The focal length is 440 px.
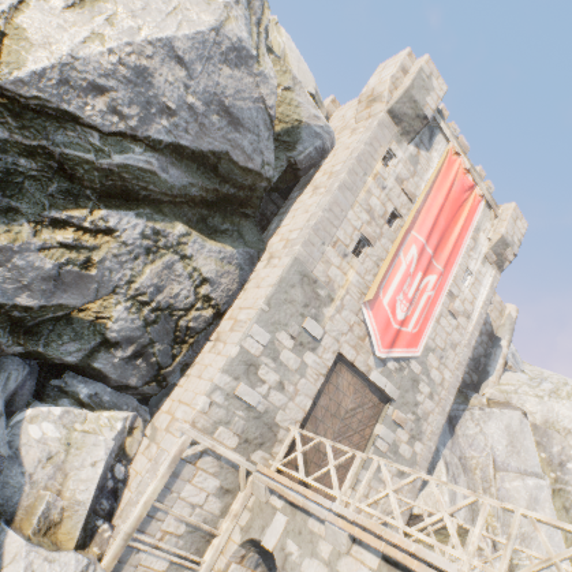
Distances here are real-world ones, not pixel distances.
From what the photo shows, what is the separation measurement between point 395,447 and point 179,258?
9.36m

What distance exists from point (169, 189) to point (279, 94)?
6250 mm

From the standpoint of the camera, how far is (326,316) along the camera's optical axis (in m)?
13.1

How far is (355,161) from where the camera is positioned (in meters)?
14.0

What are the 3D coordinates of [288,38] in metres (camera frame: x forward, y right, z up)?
(18.16, 0.21, 9.98)

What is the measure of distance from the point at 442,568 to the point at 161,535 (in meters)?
6.49

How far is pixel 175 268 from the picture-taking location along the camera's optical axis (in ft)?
38.6

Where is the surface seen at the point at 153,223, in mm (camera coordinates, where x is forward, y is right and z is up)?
(11052, -3161, 1510)

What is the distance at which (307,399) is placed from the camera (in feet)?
41.0

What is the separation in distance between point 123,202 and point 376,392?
9.48 meters

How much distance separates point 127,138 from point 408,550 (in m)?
9.88

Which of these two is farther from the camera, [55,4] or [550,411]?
[550,411]

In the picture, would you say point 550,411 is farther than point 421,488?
Yes

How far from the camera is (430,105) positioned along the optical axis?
15560 millimetres

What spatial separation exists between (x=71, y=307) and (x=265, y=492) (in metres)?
6.16

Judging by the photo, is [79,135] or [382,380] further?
[382,380]

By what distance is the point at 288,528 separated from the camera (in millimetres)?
9550

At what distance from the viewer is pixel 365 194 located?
1420 centimetres

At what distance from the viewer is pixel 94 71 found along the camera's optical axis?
9.27m

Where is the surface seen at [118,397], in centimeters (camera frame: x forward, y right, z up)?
(1153, -424, -289)

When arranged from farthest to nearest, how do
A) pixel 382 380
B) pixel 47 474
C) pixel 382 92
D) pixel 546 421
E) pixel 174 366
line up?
pixel 546 421 > pixel 382 92 > pixel 382 380 > pixel 174 366 > pixel 47 474

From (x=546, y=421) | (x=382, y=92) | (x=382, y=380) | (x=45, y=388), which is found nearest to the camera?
(x=45, y=388)

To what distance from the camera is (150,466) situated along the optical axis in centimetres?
1046
